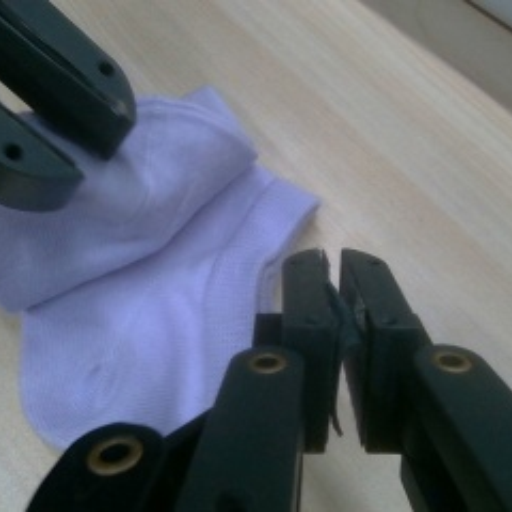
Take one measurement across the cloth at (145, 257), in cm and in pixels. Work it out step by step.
Real span ≈ 9.1 cm
Opposite edges: (12, 311), (305, 194)
Apparent span = √((305 - 12)² + (311 - 194)²) = 315 px
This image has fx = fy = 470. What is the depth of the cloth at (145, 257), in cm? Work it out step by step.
Depth = focal length · real span / apparent span = 470 · 9.1 / 315 = 13.6 cm
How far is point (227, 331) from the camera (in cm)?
11.2
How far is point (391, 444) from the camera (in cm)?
7.2
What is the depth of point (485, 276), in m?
0.14
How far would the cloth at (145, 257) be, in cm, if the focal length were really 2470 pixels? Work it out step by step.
Depth = focal length · real span / apparent span = 2470 · 9.1 / 315 = 71.4 cm
